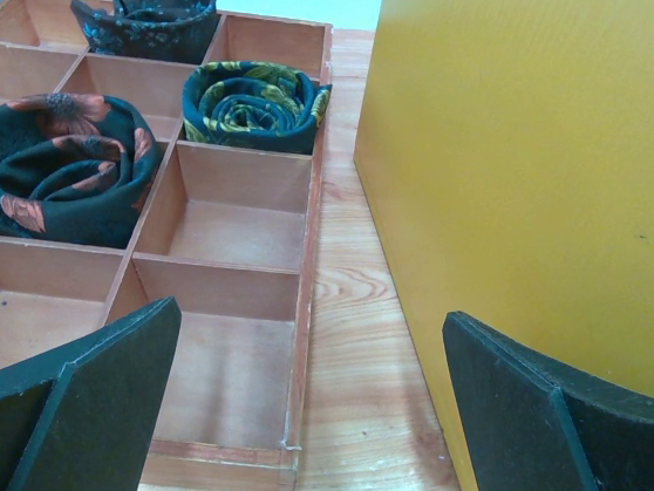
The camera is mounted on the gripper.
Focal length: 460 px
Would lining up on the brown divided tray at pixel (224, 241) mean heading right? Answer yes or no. No
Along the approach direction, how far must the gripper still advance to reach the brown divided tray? About 10.7 cm
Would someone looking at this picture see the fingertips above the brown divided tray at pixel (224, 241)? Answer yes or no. No
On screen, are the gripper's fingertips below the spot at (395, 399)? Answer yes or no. No
